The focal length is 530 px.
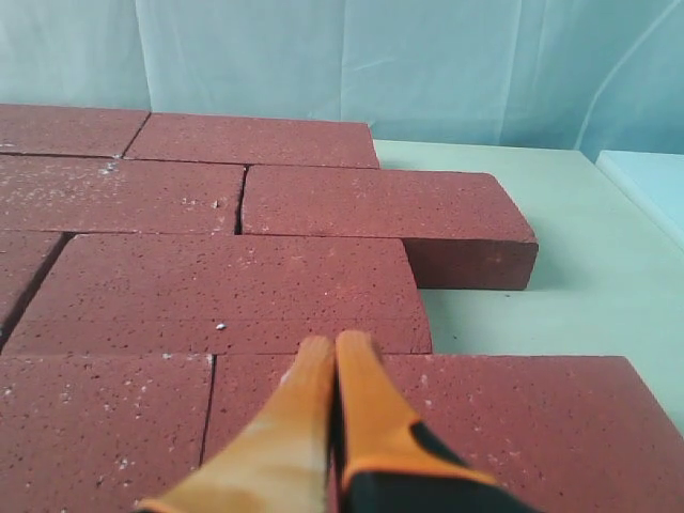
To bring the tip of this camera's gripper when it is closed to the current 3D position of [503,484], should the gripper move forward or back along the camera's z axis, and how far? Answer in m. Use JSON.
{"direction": "forward", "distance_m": 0.120}

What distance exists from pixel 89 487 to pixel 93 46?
1.881ft

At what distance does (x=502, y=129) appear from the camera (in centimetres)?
72.2

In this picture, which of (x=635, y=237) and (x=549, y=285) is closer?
(x=549, y=285)

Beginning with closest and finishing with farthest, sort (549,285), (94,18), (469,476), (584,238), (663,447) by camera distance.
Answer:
(469,476) < (663,447) < (549,285) < (584,238) < (94,18)

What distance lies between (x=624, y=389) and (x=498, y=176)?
36.7 cm

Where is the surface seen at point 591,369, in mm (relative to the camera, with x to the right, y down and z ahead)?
(144, 78, 306)

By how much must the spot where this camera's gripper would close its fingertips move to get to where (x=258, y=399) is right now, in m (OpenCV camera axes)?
(-0.041, 0.052, 0.148)

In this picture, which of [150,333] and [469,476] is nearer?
[469,476]

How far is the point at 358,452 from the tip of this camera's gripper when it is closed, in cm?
4.7

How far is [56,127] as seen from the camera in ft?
1.696

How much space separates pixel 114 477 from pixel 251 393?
7.0 centimetres

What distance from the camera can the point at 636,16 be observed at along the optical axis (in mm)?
647

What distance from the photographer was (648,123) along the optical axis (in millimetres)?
722

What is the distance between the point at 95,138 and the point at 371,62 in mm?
341

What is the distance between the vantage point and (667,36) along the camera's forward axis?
0.660 meters

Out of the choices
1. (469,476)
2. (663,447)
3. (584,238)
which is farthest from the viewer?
(584,238)

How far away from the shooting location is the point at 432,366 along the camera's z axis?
29.4 cm

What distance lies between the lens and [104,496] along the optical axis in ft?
0.729

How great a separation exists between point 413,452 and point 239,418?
0.203 m

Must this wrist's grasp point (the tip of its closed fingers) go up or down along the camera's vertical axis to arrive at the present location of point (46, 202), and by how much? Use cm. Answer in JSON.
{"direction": "up", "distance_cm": 5.6}

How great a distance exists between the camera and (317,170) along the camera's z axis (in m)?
0.489

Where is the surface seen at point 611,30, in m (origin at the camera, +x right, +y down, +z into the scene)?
(0.334, -0.250, 0.655)

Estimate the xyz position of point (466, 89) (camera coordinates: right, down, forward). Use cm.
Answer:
(16.4, -18.9, 69.1)

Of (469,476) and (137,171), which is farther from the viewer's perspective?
(137,171)

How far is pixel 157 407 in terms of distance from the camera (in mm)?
259

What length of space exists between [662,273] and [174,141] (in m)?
0.469
